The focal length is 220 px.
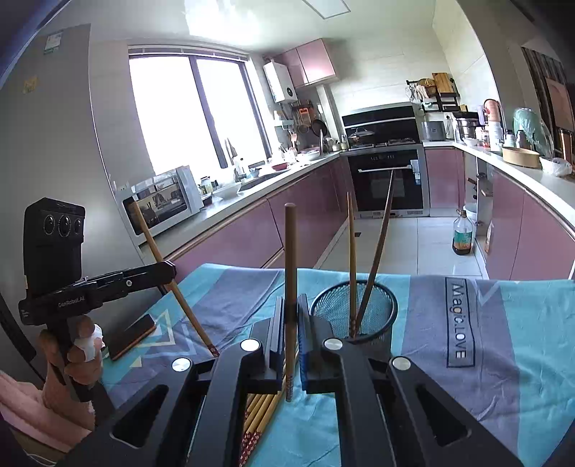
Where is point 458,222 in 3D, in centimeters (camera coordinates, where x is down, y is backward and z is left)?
(-18.9, -126.1, -123.5)

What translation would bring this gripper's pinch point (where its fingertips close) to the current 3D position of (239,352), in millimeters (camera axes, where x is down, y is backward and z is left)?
(0, 58, 19)

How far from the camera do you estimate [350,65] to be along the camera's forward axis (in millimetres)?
1867

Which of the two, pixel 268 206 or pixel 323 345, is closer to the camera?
pixel 323 345

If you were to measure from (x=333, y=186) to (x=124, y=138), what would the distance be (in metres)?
1.749

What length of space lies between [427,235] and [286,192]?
131.1 centimetres

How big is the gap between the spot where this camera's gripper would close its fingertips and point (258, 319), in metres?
0.244

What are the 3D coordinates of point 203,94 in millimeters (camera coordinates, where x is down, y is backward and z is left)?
(-1308, -1438, 731)

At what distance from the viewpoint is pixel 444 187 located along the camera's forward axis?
1.696 meters

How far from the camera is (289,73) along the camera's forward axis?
2.028 m

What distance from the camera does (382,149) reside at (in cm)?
185.2

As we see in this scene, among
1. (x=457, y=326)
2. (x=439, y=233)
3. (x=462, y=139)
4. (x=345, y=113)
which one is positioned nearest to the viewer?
(x=457, y=326)

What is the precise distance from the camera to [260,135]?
213.7 cm

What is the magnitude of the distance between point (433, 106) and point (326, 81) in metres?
1.263

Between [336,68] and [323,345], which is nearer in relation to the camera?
[323,345]

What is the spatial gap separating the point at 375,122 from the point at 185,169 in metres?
2.068

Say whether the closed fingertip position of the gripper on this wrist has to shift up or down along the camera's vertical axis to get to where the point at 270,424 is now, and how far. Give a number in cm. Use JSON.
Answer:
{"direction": "down", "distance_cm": 15.6}

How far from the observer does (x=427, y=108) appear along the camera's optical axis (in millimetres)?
1708

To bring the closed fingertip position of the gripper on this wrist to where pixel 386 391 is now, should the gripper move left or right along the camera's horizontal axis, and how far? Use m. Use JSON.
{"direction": "right", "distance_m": 0.032}

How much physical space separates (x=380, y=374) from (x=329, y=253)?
186.7 centimetres

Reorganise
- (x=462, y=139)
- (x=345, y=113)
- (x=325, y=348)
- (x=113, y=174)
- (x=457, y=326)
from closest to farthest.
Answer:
1. (x=325, y=348)
2. (x=457, y=326)
3. (x=113, y=174)
4. (x=462, y=139)
5. (x=345, y=113)

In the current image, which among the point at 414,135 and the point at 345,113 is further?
the point at 345,113

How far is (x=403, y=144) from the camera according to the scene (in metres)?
1.740

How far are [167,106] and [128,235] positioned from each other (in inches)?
51.29

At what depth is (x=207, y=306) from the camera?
421mm

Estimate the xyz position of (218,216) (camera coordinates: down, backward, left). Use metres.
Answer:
(-0.132, -0.869, 0.289)

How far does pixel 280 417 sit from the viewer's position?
0.190m
